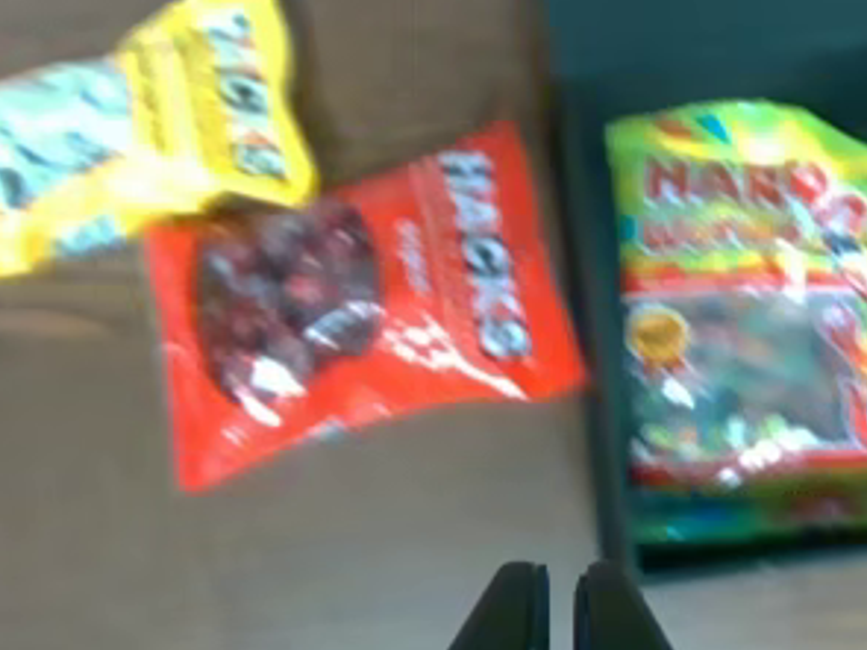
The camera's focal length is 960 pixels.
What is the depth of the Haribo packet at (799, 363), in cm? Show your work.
Actual size ≈ 16.6 cm
Endpoints: (781, 103), (811, 525)
Apparent size = √((811 − 781)² + (525 − 103)²) = 423 px
Distance = focal length × actual size ÷ apparent size = 960 × 16.6 ÷ 423 = 37.7 cm
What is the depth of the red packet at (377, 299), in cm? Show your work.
Actual size ≈ 15.5 cm
Endpoints: (165, 357), (545, 255)
Apparent size = √((545 − 165)² + (357 − 255)²) = 393 px
Distance = focal length × actual size ÷ apparent size = 960 × 15.5 ÷ 393 = 37.9 cm
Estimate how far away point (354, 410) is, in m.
0.374
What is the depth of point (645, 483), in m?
0.371
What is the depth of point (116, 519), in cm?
38.0
